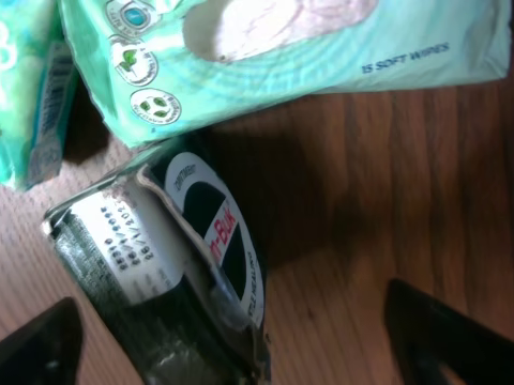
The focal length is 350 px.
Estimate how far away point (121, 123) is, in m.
0.097
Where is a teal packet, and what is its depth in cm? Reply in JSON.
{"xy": [187, 63], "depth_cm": 8.4}
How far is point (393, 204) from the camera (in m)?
0.128
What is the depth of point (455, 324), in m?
0.068
